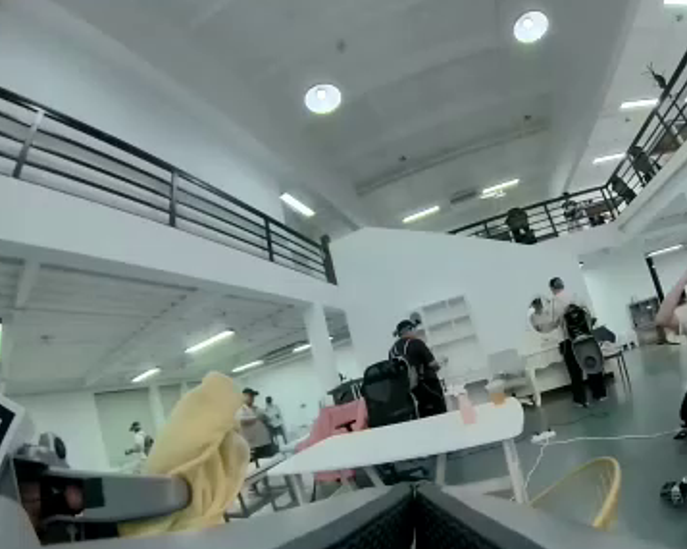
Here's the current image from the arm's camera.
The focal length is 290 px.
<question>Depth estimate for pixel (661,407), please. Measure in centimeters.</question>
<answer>141.1 centimeters.</answer>
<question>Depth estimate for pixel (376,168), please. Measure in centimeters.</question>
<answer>690.6 centimeters.</answer>
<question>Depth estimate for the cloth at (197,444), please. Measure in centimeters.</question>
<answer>20.6 centimeters.</answer>
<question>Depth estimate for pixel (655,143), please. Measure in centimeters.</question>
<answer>292.5 centimeters.</answer>
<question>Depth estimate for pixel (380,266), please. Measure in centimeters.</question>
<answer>472.6 centimeters.</answer>
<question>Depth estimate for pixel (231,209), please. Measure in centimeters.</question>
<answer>408.1 centimeters.</answer>
